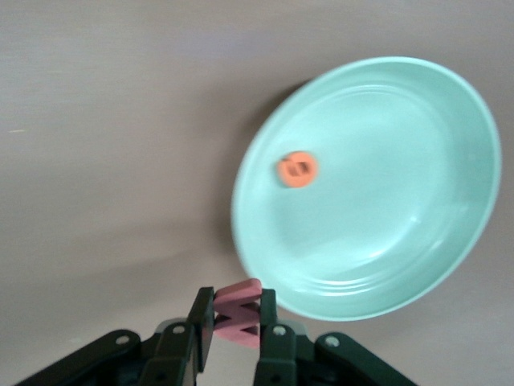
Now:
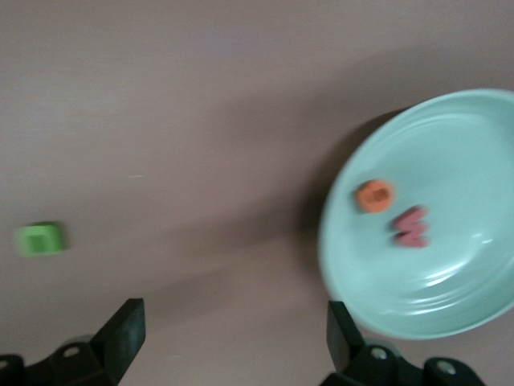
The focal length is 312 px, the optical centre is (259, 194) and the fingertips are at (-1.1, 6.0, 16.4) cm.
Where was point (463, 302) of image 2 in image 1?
[384, 285]
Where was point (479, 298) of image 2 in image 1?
[400, 281]
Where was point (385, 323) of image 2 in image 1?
[298, 304]
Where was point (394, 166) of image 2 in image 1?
[319, 138]
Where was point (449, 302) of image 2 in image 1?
[370, 285]
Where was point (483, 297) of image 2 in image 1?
[404, 280]
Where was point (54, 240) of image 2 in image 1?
out of view
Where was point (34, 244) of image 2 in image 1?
out of view
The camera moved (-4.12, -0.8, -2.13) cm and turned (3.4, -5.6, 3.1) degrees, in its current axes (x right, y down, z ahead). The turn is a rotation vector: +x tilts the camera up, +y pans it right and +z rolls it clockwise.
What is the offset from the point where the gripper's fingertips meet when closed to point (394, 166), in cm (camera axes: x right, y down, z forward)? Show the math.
Same point in image 1: (319, 138)
Lens distortion: small
Corrected for the turn = (319, 138) rotated by (-3.4, 5.6, -3.1) degrees = (348, 152)
Parallax in x = 348 - 394 = -46 px
Pixels from centre = 348 - 259 = 89 px
Depth = (focal length · move right - pixels from centre · move ahead) / parallax = (312 · (-4.12) - 89 · (-2.13)) / (-46) = (-1285.44 - (-189.57)) / (-46) = -1095.87 / (-46) = 23.8 cm
Right of the camera ≈ 10.5 cm
Down from the camera ≈ -2.1 cm
From the fingertips = (right, down, depth) - fingertips = (10.5, -2.1, 23.8) - (-1.1, 6.0, 16.4) = (11.6, -8.1, 7.4) cm
Between the fingers? no
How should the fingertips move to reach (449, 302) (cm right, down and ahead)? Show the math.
Same point in image 1: (370, 285)
Lens distortion: small
Corrected for the turn = (370, 285) rotated by (-3.4, 5.6, -3.1) degrees = (414, 302)
Parallax in x = 414 - 449 = -35 px
Pixels from centre = 414 - 259 = 155 px
Depth = (focal length · move right - pixels from centre · move ahead) / parallax = (312 · (-4.12) - 155 · (-2.13)) / (-35) = (-1285.44 - (-330.15)) / (-35) = -955.29 / (-35) = 27.3 cm
Right of the camera ≈ 16.8 cm
Down from the camera ≈ 9.7 cm
From the fingertips = (right, down, depth) - fingertips = (16.8, 9.7, 27.3) - (-1.1, 6.0, 16.4) = (17.9, 3.7, 10.9) cm
Between the fingers? no
